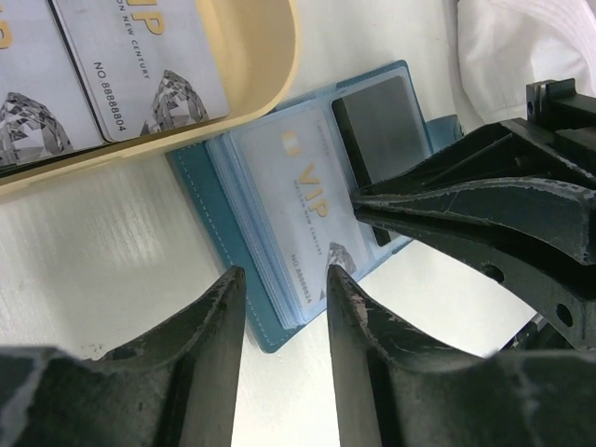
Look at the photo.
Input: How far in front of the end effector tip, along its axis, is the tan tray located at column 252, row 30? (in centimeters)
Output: 8.9
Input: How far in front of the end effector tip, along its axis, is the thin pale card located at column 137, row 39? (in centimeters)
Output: 6.9
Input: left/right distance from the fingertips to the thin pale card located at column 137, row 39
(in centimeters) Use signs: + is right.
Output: -5.5
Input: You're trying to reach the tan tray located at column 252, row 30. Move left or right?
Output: left
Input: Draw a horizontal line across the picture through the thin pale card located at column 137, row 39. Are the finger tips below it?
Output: yes
